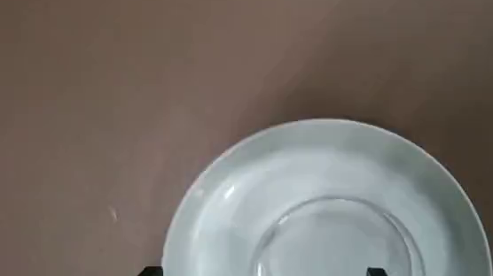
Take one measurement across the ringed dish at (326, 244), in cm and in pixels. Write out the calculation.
Real span ≈ 18.1 cm
Edge pixels: (165, 244), (487, 244)
Span in pixels = 487 − 165 = 322 px
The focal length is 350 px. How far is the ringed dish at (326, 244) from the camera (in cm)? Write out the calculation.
Distance from the camera = focal length × real span / span in pixels = 350 × 18.1 / 322 = 19.7 cm
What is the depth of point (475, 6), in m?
0.203
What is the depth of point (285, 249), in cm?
20.2
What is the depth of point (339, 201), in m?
0.201
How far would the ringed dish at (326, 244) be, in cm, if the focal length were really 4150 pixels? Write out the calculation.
Distance from the camera = focal length × real span / span in pixels = 4150 × 18.1 / 322 = 233.3 cm
